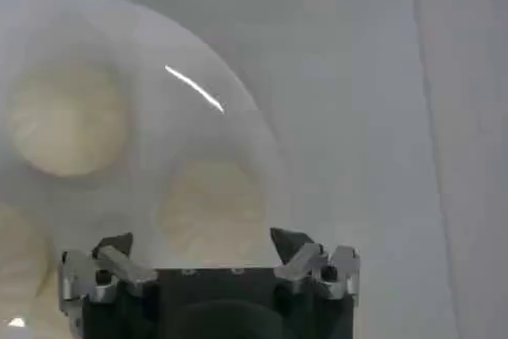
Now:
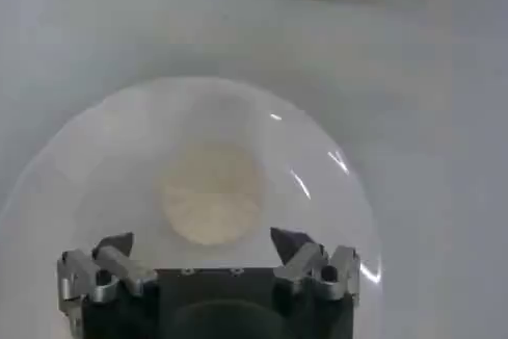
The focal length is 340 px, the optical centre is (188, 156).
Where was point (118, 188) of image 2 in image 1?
out of view
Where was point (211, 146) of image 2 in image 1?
[65, 66]
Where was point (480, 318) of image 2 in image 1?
[393, 214]
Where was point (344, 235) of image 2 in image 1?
[234, 145]
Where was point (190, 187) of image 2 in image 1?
[48, 115]
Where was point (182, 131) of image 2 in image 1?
[26, 53]
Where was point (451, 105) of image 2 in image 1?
[334, 6]
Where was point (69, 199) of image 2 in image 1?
out of view
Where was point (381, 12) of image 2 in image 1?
out of view
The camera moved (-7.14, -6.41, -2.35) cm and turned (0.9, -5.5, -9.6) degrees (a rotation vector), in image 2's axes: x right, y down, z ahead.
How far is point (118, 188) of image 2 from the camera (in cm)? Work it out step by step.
Same point in image 1: out of view, so can't triangulate
Estimated depth ≈ 25.7 cm
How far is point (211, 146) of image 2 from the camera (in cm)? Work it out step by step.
Same point in image 1: (65, 66)
Lens distortion: small
Corrected for the turn = (65, 66) rotated by (-0.9, 5.5, 9.6) degrees = (117, 58)
Parallax in x = 117 - 211 = -94 px
Pixels from centre = 117 - 188 = -71 px
Depth = (focal length · move right - pixels from centre · move ahead) / parallax = (340 · (-7.14) - (-71) · (-2.35)) / (-94) = (-2427.6 - 166.85) / (-94) = -2594.45 / (-94) = 27.6 cm
